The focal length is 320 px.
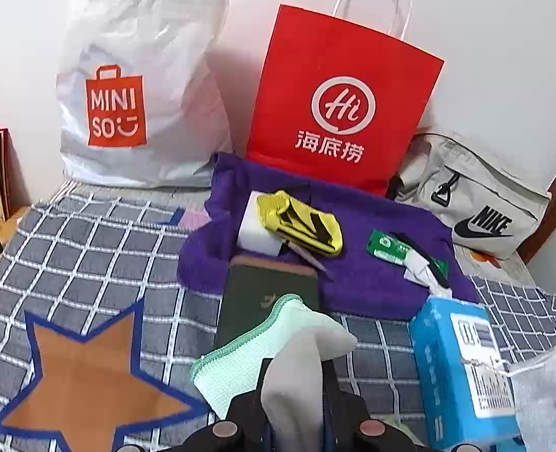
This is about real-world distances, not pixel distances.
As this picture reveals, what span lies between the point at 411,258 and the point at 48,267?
1.454 ft

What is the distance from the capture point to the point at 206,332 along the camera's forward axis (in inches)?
10.56

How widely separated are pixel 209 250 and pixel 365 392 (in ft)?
0.658

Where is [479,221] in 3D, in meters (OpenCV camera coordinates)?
(0.344, -0.024, 0.466)

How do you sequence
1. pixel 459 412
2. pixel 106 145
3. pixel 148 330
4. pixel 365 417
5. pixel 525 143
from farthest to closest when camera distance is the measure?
pixel 525 143
pixel 106 145
pixel 148 330
pixel 459 412
pixel 365 417

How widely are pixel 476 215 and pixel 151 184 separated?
19.97 inches

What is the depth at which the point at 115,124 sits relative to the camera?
1.064 ft

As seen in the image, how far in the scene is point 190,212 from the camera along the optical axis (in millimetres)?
395

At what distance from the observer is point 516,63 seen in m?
0.421

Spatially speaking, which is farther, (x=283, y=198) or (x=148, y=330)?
(x=283, y=198)

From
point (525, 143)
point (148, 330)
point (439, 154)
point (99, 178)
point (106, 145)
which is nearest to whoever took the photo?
point (148, 330)

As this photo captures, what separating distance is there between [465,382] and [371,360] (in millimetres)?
99

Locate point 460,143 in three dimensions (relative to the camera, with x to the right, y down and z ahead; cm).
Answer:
(28.3, -14.5, 43.0)

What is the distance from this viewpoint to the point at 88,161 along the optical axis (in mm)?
373

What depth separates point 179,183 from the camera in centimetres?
40.9

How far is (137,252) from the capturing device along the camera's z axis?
1.062 feet

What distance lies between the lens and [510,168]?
0.478 m

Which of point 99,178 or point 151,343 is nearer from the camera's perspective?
point 151,343

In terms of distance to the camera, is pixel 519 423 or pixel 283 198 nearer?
pixel 519 423

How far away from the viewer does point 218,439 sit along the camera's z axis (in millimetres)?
61

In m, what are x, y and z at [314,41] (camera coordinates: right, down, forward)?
(0.042, -0.237, 0.350)

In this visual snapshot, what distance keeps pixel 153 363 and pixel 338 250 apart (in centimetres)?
23.4

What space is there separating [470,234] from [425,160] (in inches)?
6.12
